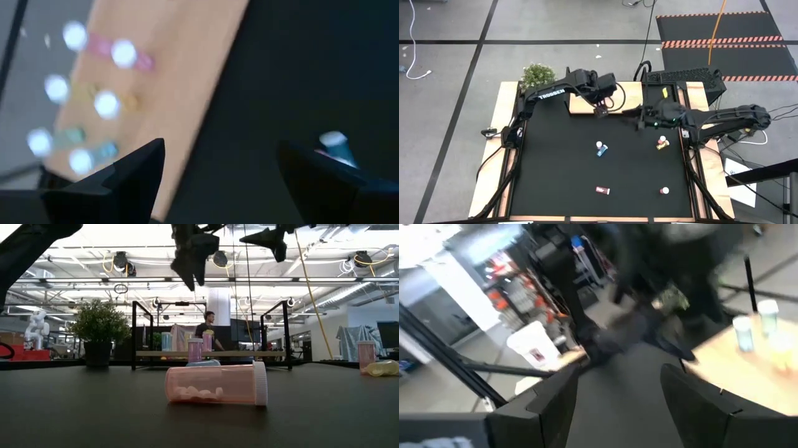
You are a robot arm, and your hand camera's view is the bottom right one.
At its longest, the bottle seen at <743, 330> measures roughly 7 cm.
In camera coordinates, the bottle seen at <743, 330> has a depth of 37 cm.
